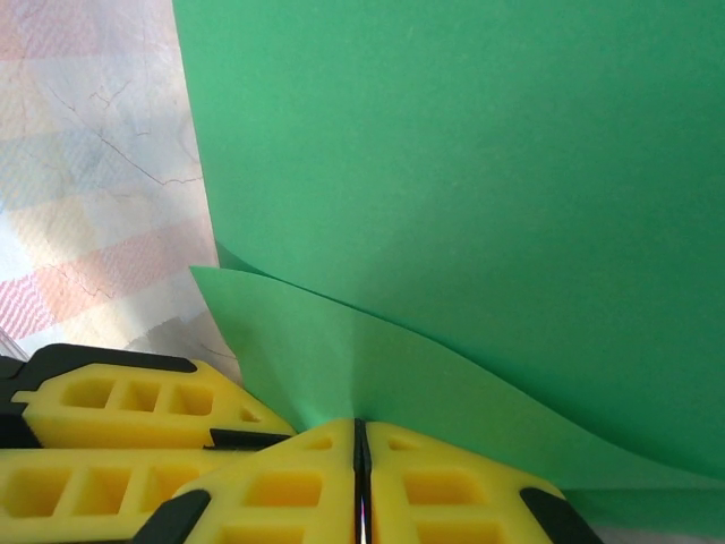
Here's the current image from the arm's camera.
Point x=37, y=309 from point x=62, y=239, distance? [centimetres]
14 centimetres.
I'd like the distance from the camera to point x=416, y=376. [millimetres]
75 millimetres.
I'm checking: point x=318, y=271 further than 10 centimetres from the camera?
No.
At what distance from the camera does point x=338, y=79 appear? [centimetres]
6 centimetres.
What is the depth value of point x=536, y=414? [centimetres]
6 centimetres.
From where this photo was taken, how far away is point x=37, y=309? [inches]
12 inches.
